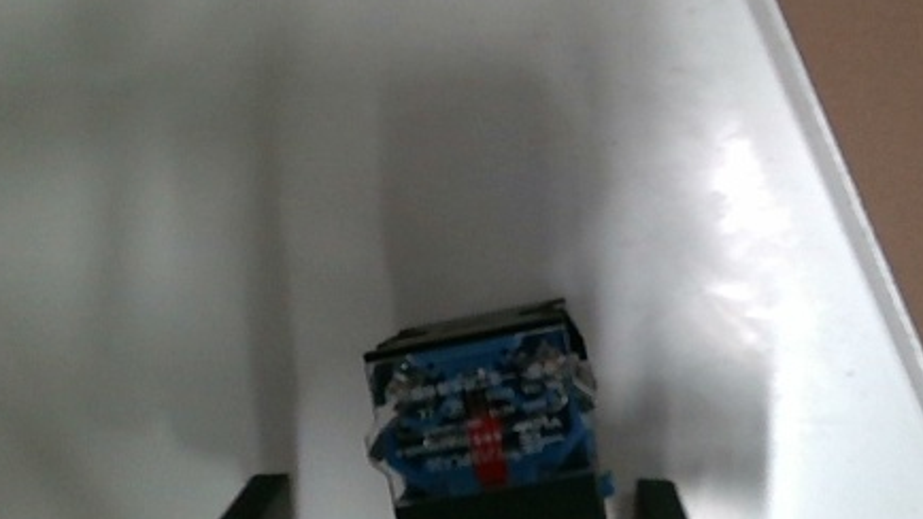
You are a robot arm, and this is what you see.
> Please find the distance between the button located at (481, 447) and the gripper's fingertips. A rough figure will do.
4 cm.
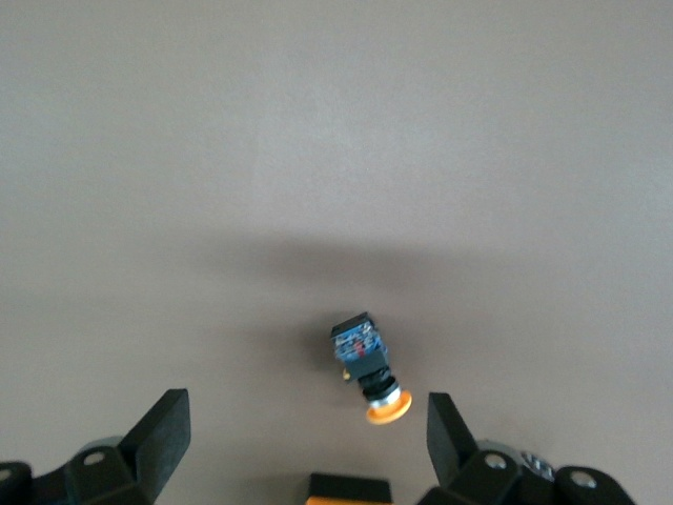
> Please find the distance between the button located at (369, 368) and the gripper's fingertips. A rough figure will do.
15 cm.
